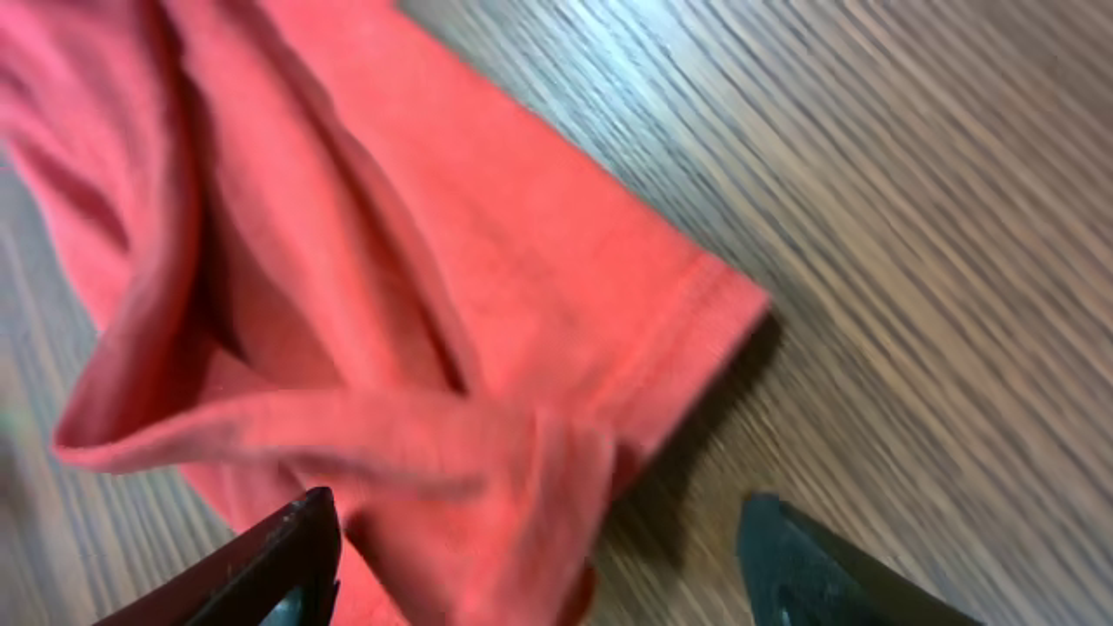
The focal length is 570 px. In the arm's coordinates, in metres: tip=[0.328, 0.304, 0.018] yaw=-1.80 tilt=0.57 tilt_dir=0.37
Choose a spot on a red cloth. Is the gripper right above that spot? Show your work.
Red cloth: at (414, 327)
Spot straight below the gripper: (554, 514)
Offset right in the image ≈ -0.038 m
Offset up in the image ≈ 0.032 m
Image right, in the arm's axes = (cos(yaw), sin(yaw)) = (cos(-1.80), sin(-1.80)) = (-0.227, -0.974)
Image up, in the arm's axes = (-sin(yaw), cos(yaw)) = (0.974, -0.227)
Move = offset right * image right + offset up * image up = -0.038 * (-0.227, -0.974) + 0.032 * (0.974, -0.227) = (0.040, 0.030) m
Target = tip + move = (0.328, 0.304) + (0.040, 0.030) = (0.368, 0.334) m
Length of the move = sqrt(0.040^2 + 0.030^2) = 0.050 m
Lined up (within 0.02 m)? 0.050 >= 0.02, so no
